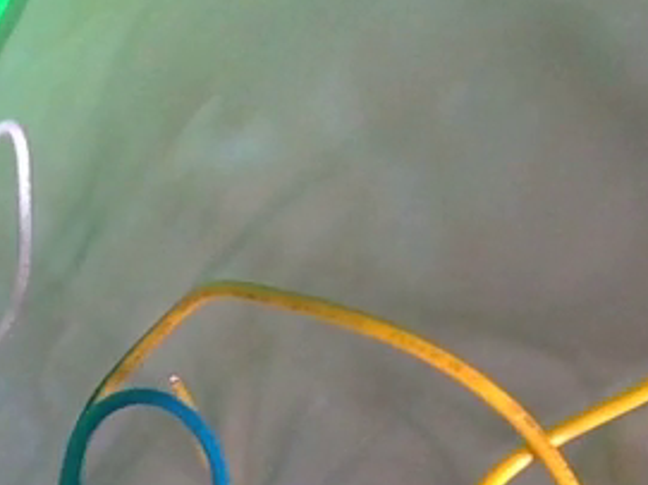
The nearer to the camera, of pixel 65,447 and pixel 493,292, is pixel 493,292.
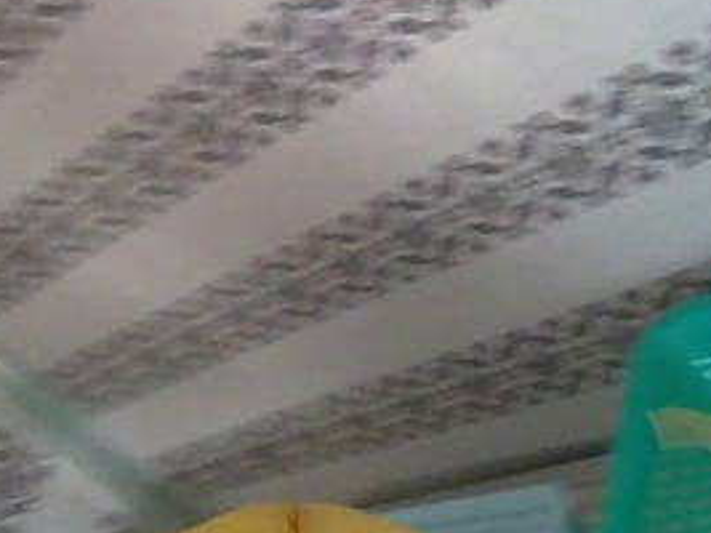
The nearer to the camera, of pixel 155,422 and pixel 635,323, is pixel 635,323.
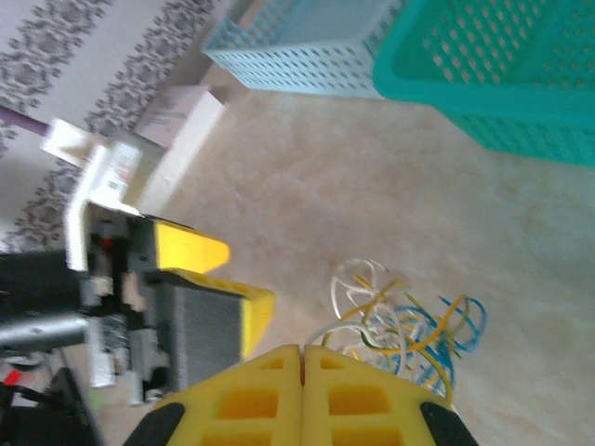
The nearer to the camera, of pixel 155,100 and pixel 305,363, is pixel 305,363.
